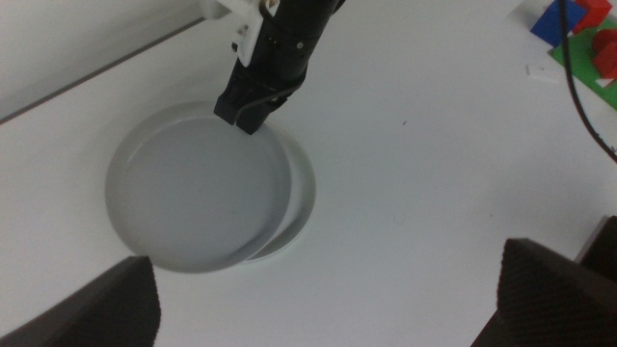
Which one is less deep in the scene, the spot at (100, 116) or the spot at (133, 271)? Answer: the spot at (133, 271)
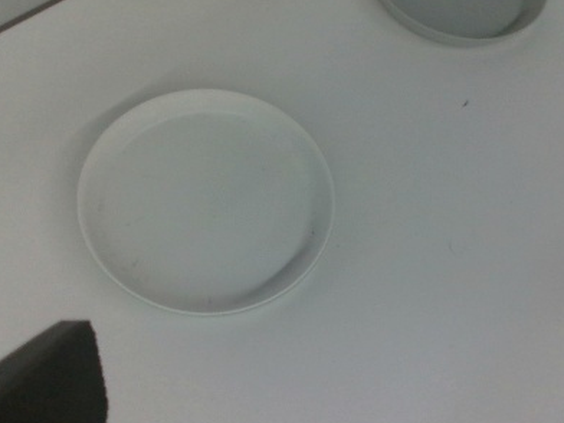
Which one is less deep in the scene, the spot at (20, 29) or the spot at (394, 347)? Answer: the spot at (394, 347)
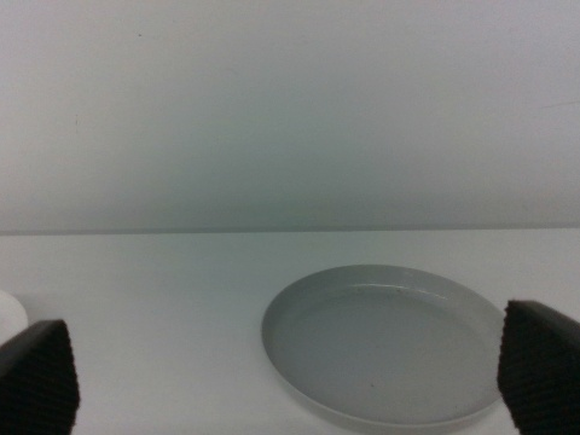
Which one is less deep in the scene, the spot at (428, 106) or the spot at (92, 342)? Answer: the spot at (92, 342)
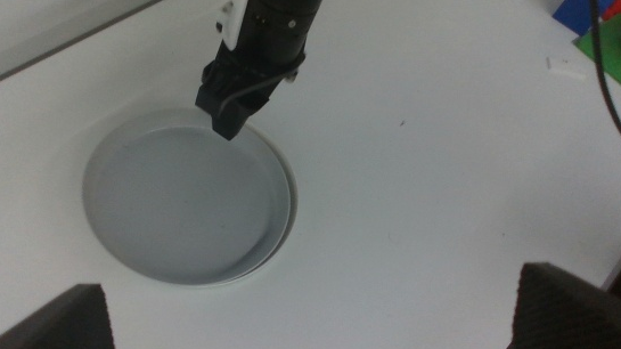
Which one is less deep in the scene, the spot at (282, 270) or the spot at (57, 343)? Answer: the spot at (57, 343)
